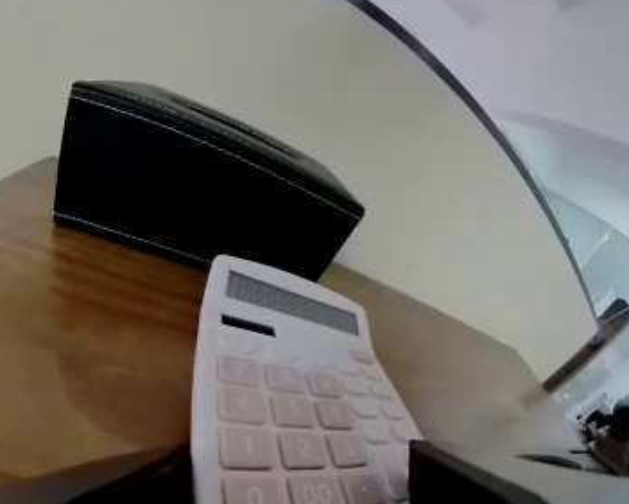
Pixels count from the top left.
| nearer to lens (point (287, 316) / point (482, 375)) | Point (287, 316). |
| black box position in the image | (196, 174) |
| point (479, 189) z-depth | 35 centimetres. |
